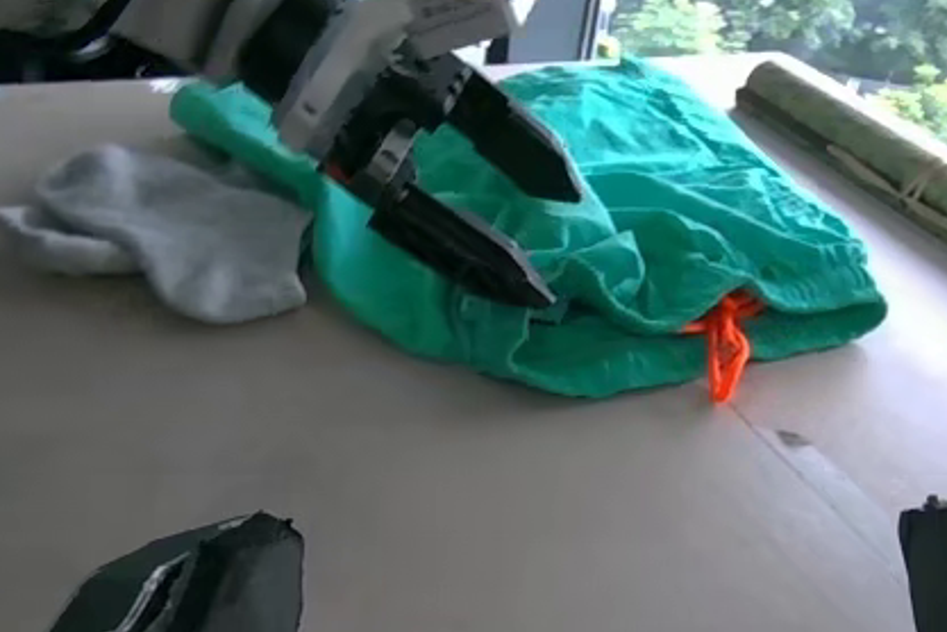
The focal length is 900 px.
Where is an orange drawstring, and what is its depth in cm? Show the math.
Position in the image: (736, 308)
Opposite edges: (685, 327), (750, 356)
Size in the image = √((750 − 685)² + (356 − 327)²) = 71 px
True size ≈ 3.3 cm
Distance from the camera = focal length × true size / size in the image = 900 × 3.3 / 71 = 41.8 cm
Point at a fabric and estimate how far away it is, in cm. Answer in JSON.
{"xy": [212, 239], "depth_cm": 42.7}
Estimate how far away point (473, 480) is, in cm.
32.9
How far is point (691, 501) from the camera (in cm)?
33.1
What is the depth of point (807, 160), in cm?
63.1
